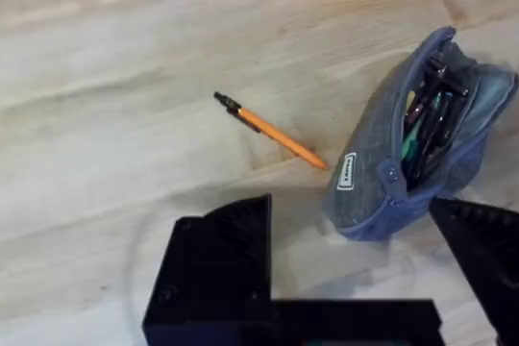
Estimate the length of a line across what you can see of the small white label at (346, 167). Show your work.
True size ~ 3.7 cm
Opposite edges: (344, 189), (348, 154)
Size in pixels = sqrt((348 - 344)**2 + (189 - 154)**2) = 35 px
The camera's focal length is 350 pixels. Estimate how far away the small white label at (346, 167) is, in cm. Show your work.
Distance = focal length * true size / size in pixels = 350 * 3.7 / 35 = 37.0 cm
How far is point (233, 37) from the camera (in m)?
0.398
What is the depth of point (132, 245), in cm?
36.0
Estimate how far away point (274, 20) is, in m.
0.404
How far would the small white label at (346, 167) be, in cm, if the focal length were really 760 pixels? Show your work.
Distance = focal length * true size / size in pixels = 760 * 3.7 / 35 = 80.3 cm
